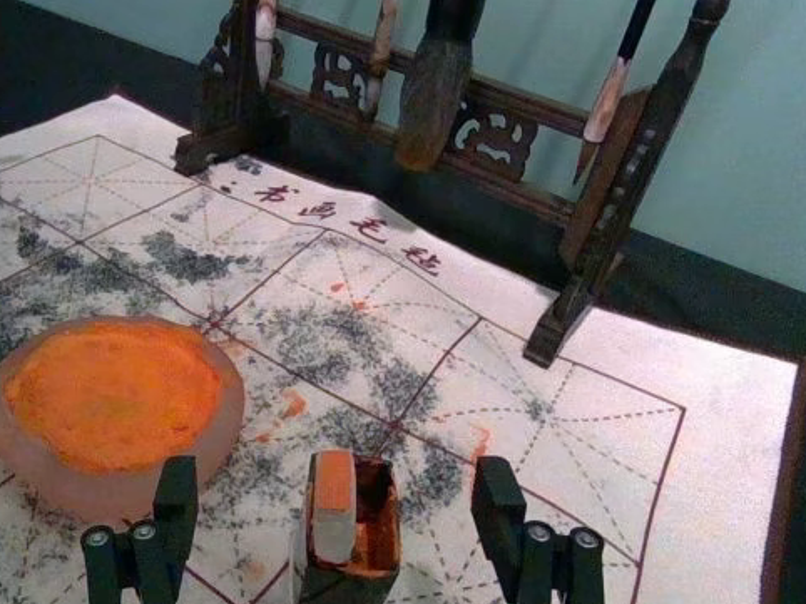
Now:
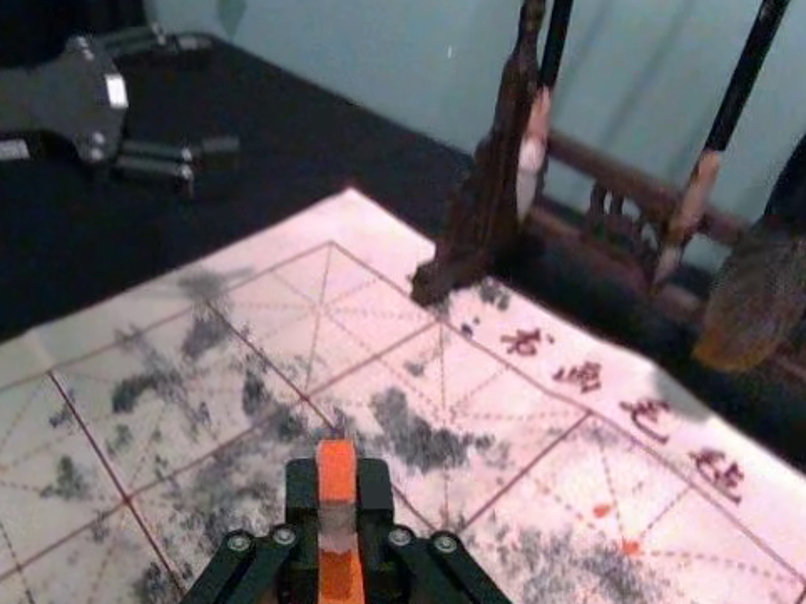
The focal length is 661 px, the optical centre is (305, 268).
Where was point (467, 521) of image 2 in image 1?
[230, 309]
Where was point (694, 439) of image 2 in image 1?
[405, 241]
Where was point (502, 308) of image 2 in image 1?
[255, 174]
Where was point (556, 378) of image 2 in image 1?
[300, 214]
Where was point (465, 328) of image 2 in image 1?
[224, 188]
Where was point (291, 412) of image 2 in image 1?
[67, 253]
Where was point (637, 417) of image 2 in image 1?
[363, 229]
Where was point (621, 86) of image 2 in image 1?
out of view
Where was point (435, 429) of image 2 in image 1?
[200, 255]
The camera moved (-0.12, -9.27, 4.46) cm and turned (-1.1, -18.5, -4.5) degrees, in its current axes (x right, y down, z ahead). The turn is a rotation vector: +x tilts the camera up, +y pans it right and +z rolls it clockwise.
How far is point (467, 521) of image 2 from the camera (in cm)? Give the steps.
In image 1: (230, 309)
Lens distortion: small
Without the rotation = (230, 309) rotated by (1.1, 18.5, 4.5) degrees = (443, 299)
Shift in y = 299 - 521 = -222 px
Pixels from centre = 299 - 268 = 31 px
Depth = (focal length · move down - pixels from centre · move ahead) / shift = (661 · (-9.27) - 31 · 4.46) / (-222) = (-6127.47 - 138.26) / (-222) = -6265.73 / (-222) = 28.2 cm
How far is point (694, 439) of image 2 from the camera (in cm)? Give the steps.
In image 1: (405, 241)
Lens distortion: small
Without the rotation = (405, 241) rotated by (1.1, 18.5, 4.5) degrees = (646, 242)
Shift in y = 242 - 439 = -197 px
Pixels from centre = 242 - 268 = -26 px
Depth = (focal length · move down - pixels from centre · move ahead) / shift = (661 · (-9.27) - (-26) · 4.46) / (-197) = (-6127.47 - (-115.96)) / (-197) = -6011.51 / (-197) = 30.5 cm
